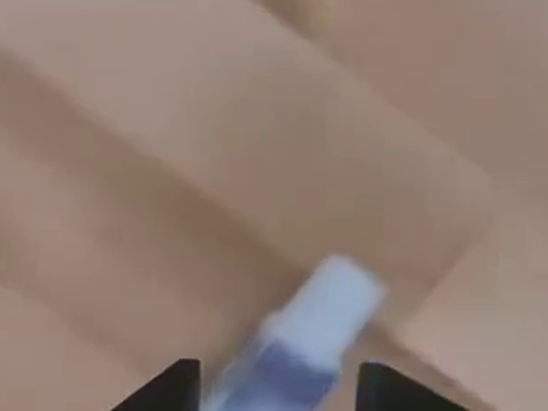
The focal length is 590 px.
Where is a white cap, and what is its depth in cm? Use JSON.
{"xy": [330, 312], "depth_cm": 13.1}
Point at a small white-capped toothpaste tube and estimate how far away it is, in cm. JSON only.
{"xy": [277, 384], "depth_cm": 13.4}
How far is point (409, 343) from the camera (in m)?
0.151
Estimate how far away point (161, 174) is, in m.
0.143
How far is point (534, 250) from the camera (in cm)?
14.3
